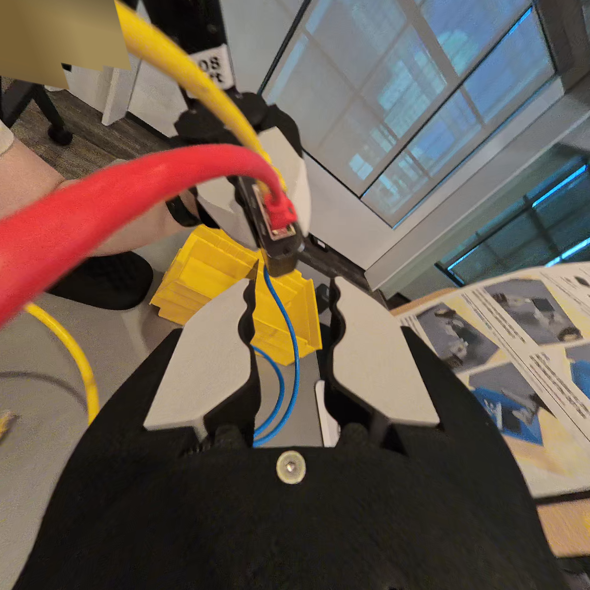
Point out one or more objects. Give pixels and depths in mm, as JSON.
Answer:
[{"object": "switch", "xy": [277, 245], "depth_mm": 136}, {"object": "red plug", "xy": [281, 214], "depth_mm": 123}, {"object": "stand", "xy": [510, 351], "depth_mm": 354}]

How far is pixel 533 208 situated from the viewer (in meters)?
3.512

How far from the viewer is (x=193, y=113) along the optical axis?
19.6 cm

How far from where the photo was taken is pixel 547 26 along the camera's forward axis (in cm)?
216.1

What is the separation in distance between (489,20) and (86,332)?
364.2 cm

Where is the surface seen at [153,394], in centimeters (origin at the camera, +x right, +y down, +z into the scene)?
(-3.9, 2.8, 6.9)

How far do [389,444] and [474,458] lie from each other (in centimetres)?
1.8

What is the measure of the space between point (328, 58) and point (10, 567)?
3.136m

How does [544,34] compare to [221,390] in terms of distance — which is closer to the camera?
[221,390]

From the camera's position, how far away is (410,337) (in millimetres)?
88

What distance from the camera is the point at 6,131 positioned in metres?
0.251

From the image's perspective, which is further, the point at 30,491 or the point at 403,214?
the point at 403,214

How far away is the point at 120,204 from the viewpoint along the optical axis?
0.133 ft

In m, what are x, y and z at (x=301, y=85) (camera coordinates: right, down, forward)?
(0.062, -1.969, 2.327)

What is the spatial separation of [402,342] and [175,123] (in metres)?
0.224

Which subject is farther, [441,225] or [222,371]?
[441,225]

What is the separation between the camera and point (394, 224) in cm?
343.8

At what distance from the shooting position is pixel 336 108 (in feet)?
8.130
